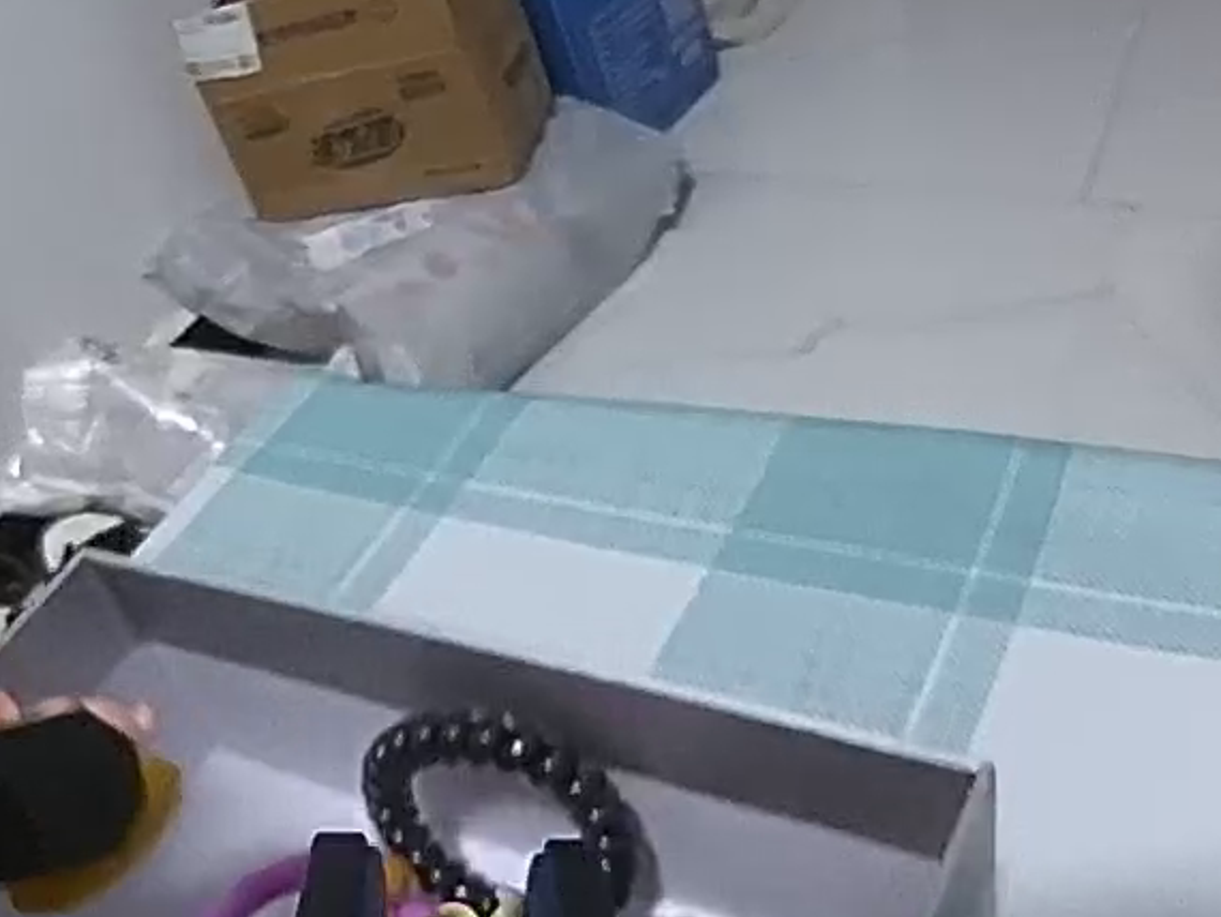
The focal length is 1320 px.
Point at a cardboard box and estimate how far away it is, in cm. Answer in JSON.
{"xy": [369, 67], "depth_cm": 105.6}
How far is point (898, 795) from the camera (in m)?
0.170
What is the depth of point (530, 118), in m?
1.137
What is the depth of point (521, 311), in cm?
108.7
